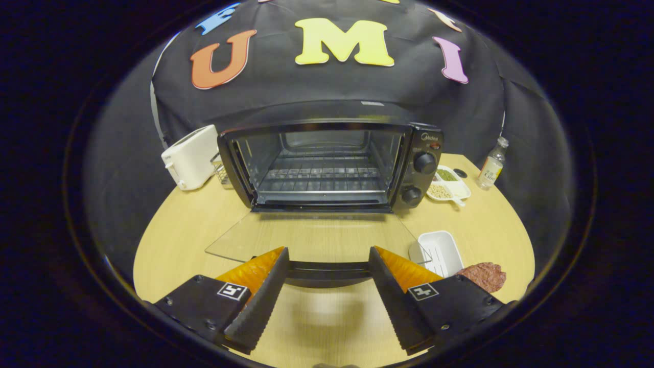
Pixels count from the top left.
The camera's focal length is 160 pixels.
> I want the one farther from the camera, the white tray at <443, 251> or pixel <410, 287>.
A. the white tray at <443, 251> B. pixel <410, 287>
A
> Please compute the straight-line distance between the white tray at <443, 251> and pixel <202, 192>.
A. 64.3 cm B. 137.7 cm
A
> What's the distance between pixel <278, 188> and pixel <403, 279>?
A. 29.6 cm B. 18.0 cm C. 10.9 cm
A
